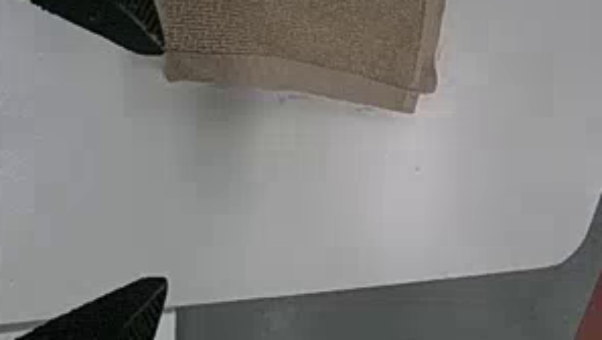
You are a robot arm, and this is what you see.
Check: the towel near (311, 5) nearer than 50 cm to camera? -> Yep.
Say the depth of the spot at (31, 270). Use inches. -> I'd say 9.8 in.
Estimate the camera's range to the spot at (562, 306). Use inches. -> 75.1 in, roughly.
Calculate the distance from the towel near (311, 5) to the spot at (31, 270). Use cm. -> That's roughly 20.9 cm.
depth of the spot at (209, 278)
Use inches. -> Estimated at 11.3 in.
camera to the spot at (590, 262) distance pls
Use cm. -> Its depth is about 186.9 cm.
